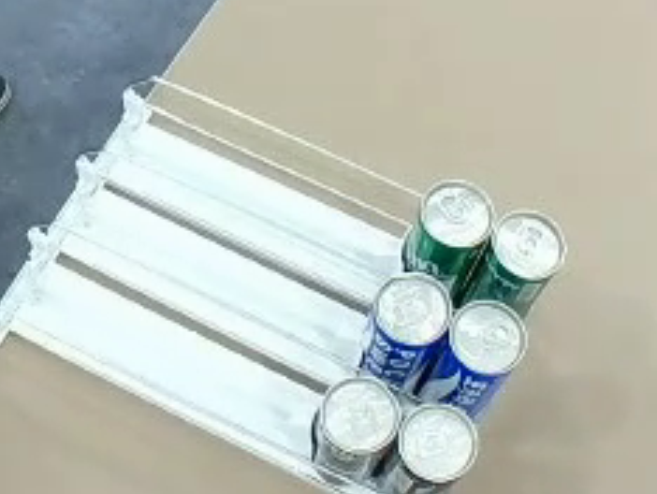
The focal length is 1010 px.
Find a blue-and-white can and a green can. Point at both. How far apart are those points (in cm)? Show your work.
Blue-and-white can: at (487, 341), depth ≈ 63.3 cm
Green can: at (450, 239), depth ≈ 66.5 cm
Offset in the image plane ≈ 6.8 cm
Depth offset = 66.5 - 63.3 = 3.2 cm
Straight-line distance = √(offset in the image plane² + depth offset²) = √(6.8² + 3.2²) = 7.5 cm
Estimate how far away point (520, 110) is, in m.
0.872
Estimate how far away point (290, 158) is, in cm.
85.4
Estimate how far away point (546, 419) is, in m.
0.753
